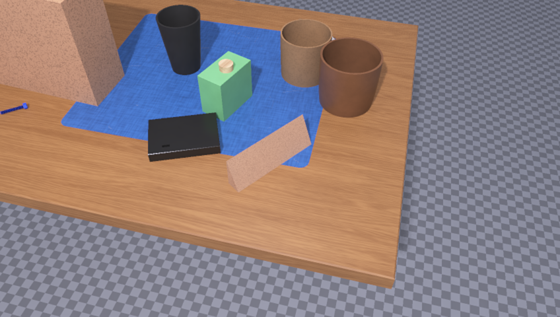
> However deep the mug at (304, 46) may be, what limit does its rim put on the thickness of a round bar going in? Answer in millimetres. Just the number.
86
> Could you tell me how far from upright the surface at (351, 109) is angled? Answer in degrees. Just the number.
5
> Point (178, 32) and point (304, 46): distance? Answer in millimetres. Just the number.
239
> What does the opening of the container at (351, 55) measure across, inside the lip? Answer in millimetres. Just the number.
96
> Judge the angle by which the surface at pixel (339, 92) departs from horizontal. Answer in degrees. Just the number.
88
